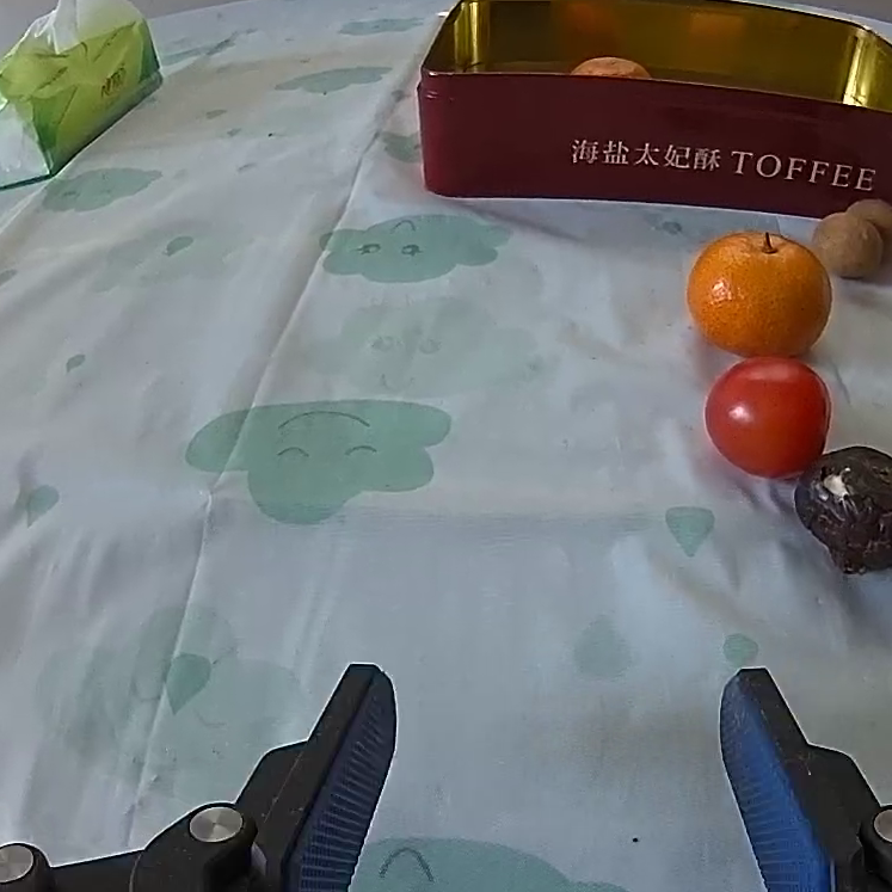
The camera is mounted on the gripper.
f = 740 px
Turn this picture through a half turn: is the red TOFFEE tin located at column 766, row 109 then on the left or right of it? Return JSON.
Answer:
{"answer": "left"}
Switching sharp focus from the tomato located at column 766, row 411 to the green tissue pack, should the focus distance move farther or nearer? Return JSON.
Answer:
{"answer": "farther"}
If the two objects were actually the same size, which would look smaller in the image, the tomato located at column 766, row 411 or the green tissue pack? Return JSON.
Answer:
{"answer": "the green tissue pack"}
After mirroring the image horizontally, which of the two has the larger x coordinate, the wrinkled dark fruit located at column 865, row 508 or the green tissue pack? Return JSON.
Answer:
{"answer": "the green tissue pack"}
If you slide a card upward over the picture from the bottom, which of the green tissue pack or the tomato located at column 766, row 411 disappears later? Return JSON.
Answer:
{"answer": "the green tissue pack"}
Told to pick the object farther right in the photo, which should the robot choose: the green tissue pack or the wrinkled dark fruit located at column 865, row 508? Return JSON.
Answer:
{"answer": "the wrinkled dark fruit"}
